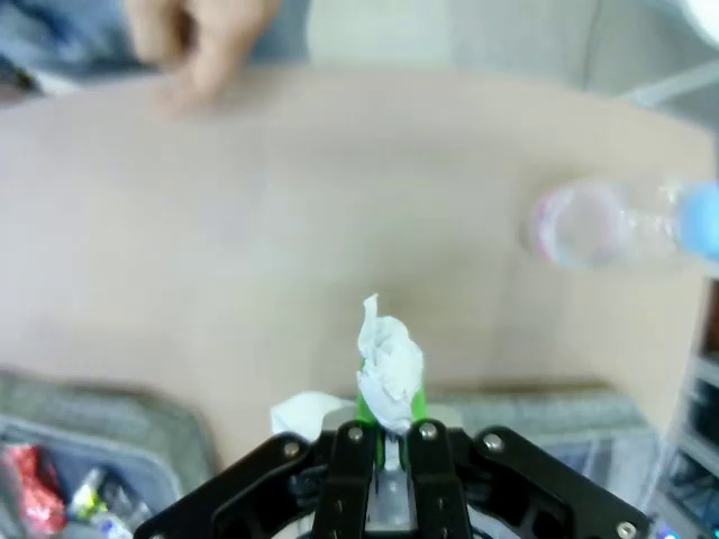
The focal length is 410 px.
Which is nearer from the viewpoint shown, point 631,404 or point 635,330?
point 631,404

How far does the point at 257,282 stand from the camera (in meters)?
0.293

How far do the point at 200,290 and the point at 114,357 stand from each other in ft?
0.350

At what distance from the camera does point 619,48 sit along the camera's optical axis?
3.436 feet

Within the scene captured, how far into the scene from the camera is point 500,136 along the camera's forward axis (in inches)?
10.76

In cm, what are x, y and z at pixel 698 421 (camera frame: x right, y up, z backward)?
(121.7, -50.4, -103.3)

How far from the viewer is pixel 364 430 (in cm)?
10.7

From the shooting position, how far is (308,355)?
11.90 inches

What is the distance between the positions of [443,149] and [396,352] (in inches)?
7.59

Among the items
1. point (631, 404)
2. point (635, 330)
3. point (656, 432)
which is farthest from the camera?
point (635, 330)

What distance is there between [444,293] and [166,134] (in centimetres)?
23.9

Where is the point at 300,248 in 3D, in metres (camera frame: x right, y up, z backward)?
(-0.039, 0.022, -0.288)

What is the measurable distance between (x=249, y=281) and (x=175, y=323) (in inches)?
2.81

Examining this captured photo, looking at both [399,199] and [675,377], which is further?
[675,377]

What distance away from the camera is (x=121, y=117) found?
0.271 m

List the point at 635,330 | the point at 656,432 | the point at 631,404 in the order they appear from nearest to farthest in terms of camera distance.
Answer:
the point at 656,432 → the point at 631,404 → the point at 635,330

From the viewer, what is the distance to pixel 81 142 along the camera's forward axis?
0.900 feet

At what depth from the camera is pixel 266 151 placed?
0.907 ft

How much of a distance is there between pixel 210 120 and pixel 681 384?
1.591 ft

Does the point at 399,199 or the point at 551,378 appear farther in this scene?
the point at 551,378

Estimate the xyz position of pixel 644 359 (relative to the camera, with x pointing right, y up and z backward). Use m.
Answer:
(0.260, -0.072, -0.304)

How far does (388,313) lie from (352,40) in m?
1.052

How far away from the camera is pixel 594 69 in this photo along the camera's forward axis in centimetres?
106.4
